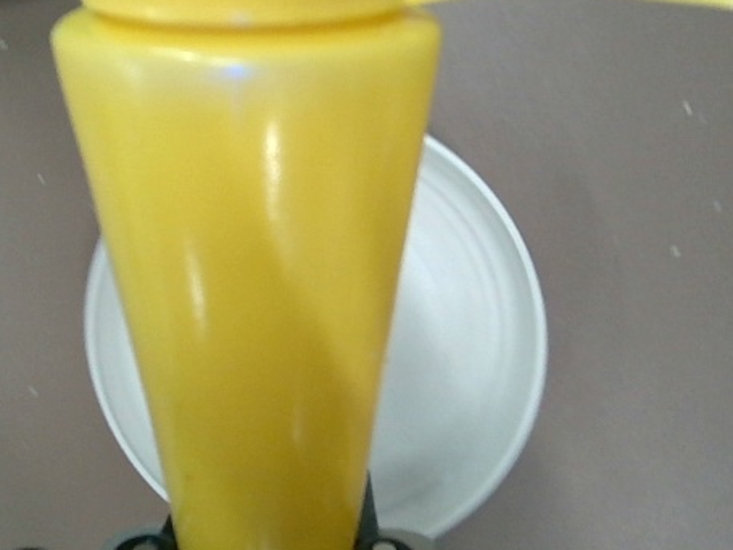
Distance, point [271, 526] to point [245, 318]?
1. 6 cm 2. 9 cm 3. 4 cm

3. 4 cm

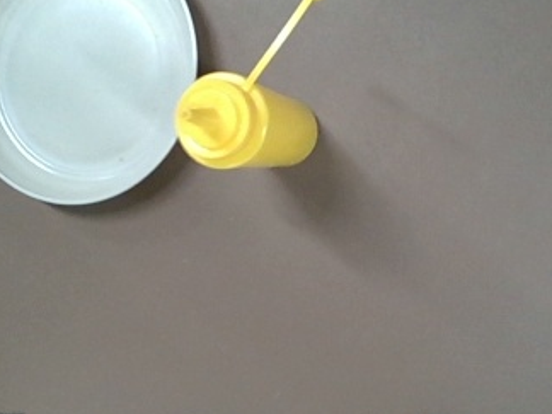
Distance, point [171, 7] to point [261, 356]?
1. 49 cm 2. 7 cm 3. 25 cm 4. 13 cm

3. 25 cm

